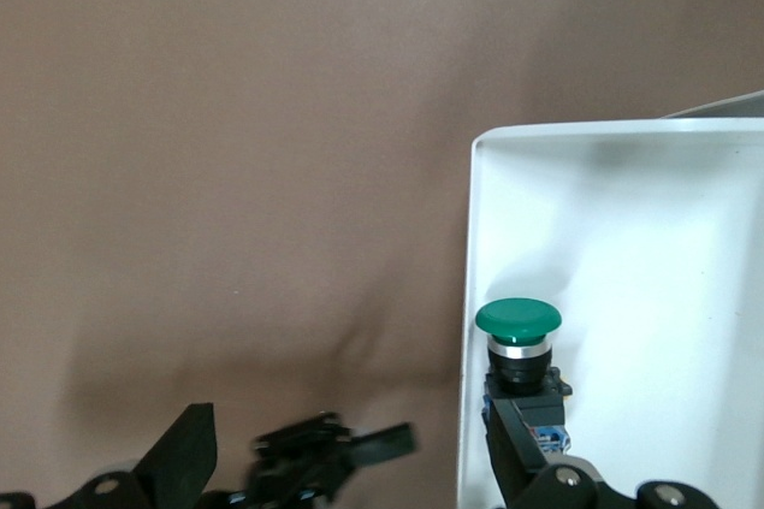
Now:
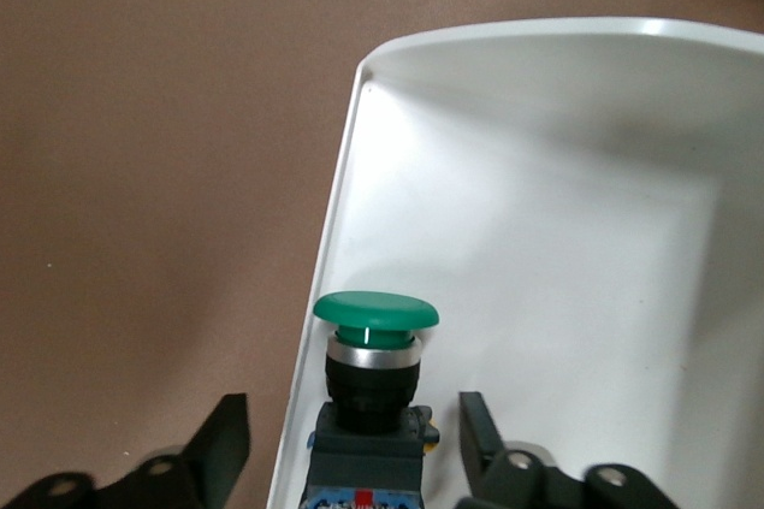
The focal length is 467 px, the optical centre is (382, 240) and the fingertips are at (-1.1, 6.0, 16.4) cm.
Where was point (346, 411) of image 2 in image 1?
[505, 383]
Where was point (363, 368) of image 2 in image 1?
[514, 358]
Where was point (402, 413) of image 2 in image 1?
[543, 379]
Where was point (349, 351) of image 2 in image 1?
[503, 348]
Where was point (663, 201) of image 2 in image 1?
[714, 197]
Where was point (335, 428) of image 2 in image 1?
[499, 393]
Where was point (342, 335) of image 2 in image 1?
[497, 337]
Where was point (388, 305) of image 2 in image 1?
[526, 317]
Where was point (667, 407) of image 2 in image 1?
[729, 339]
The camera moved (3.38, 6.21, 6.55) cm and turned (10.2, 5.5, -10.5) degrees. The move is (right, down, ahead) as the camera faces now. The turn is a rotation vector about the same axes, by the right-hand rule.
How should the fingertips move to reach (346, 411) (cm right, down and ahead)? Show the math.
Same point in image 1: (505, 383)
Lens distortion: small
Without the rotation = (505, 383) rotated by (-10.2, -5.5, 10.5) degrees = (428, 494)
Parallax in y = 494 − 411 = 83 px
Pixels from centre = 494 − 240 = 254 px
Depth = (focal length × move down − pixels from centre × move ahead) / parallax = (467 × 6.21 − 254 × 6.55) / 83 = (2900.07 − 1663.7) / 83 = 1236.37 / 83 = 14.9 cm
Right of the camera = (x − centre x) × depth / focal length = (346 − 382) × 14.9 / 467 = -1.1 cm
Down from the camera = (y − centre y) × depth / focal length = (411 − 240) × 14.9 / 467 = 5.5 cm
From the fingertips = (right, down, depth) − fingertips = (-1.1, 5.5, 14.9) − (-1.1, 6.0, 16.4) = (0.0, -0.5, -1.5) cm
Between the fingers? yes
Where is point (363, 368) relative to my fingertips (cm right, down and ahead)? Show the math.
Same point in image 1: (514, 358)
Lens distortion: small
Without the rotation = (514, 358) rotated by (-10.2, -5.5, 10.5) degrees = (442, 467)
Parallax in y = 467 − 368 = 99 px
Pixels from centre = 467 − 240 = 227 px
Depth = (focal length × move down − pixels from centre × move ahead) / parallax = (467 × 6.21 − 227 × 6.55) / 99 = (2900.07 − 1486.85) / 99 = 1413.22 / 99 = 14.3 cm
Right of the camera = (x − centre x) × depth / focal length = (363 − 382) × 14.3 / 467 = -0.6 cm
Down from the camera = (y − centre y) × depth / focal length = (368 − 240) × 14.3 / 467 = 3.9 cm
From the fingertips = (right, down, depth) − fingertips = (-0.6, 3.9, 14.3) − (-1.1, 6.0, 16.4) = (0.5, -2.1, -2.1) cm
Between the fingers? no
